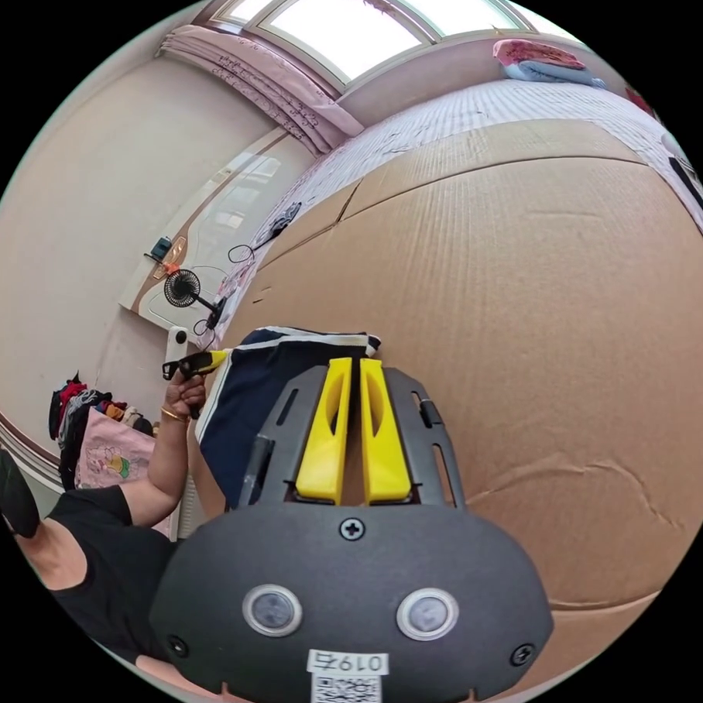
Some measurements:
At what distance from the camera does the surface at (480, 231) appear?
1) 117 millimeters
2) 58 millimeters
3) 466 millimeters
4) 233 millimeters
4
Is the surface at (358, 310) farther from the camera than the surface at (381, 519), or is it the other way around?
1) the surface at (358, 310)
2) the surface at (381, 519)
1
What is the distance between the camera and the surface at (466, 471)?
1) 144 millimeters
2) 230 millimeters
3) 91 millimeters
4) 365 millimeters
1
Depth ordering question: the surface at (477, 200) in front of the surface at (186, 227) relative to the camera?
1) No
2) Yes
2
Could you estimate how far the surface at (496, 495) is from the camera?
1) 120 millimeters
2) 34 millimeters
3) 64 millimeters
1
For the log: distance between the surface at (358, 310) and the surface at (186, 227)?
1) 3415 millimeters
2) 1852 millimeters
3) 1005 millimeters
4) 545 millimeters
2
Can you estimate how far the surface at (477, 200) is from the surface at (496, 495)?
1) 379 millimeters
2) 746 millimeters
1
